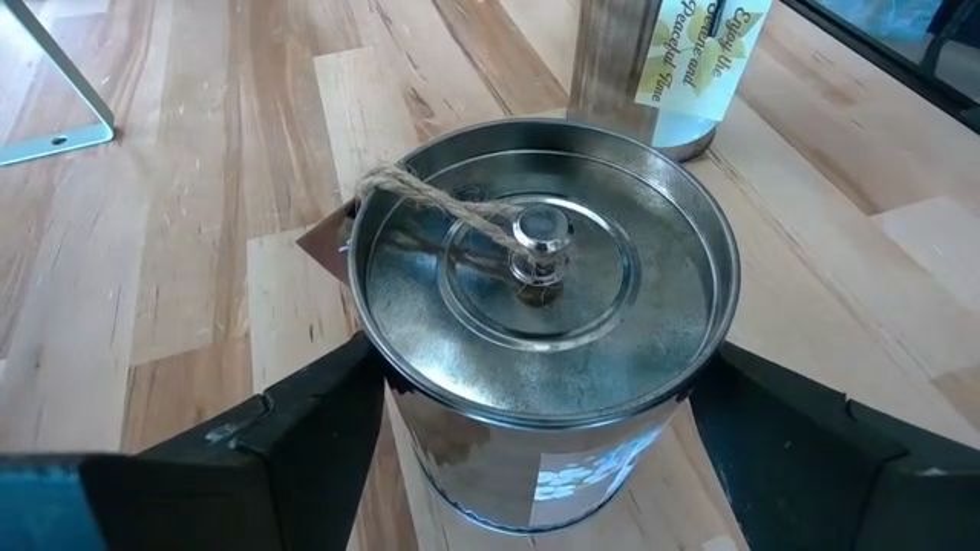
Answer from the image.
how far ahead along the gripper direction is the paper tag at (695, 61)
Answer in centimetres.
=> About 11.0 centimetres.
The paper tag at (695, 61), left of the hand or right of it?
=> Right.
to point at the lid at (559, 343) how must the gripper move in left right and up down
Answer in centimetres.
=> Right: 0.2 centimetres, then up: 1.4 centimetres.
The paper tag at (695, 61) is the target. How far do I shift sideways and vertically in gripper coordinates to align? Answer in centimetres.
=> Right: 6.7 centimetres, then up: 6.9 centimetres.
